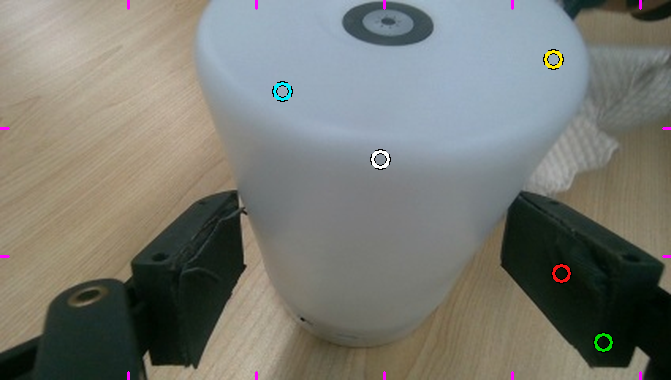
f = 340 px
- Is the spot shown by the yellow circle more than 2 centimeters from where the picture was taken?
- yes
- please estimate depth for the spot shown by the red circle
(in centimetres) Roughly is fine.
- 7 centimeters from the camera.
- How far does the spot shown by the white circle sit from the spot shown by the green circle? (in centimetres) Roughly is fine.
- The distance is about 6 centimeters.
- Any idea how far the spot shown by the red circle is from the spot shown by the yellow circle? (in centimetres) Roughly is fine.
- Close to 5 centimeters.
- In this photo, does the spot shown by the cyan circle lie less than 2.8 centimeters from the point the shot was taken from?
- no
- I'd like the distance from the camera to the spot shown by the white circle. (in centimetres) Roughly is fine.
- 5 centimeters, roughly.
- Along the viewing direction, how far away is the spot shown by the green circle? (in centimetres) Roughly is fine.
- It's roughly 7 centimeters from the lens.
